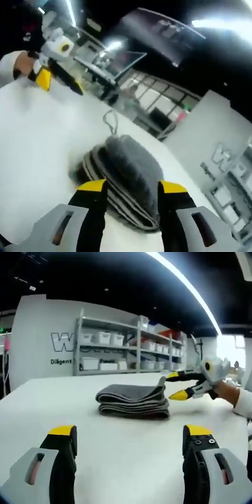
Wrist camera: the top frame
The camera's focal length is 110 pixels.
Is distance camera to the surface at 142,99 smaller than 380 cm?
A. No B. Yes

A. No

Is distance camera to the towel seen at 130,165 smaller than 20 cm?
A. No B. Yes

B. Yes

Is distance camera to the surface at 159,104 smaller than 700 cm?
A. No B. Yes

B. Yes

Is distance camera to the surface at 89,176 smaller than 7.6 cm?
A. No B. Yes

A. No

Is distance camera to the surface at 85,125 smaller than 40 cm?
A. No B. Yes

B. Yes

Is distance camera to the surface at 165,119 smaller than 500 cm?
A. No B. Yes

B. Yes

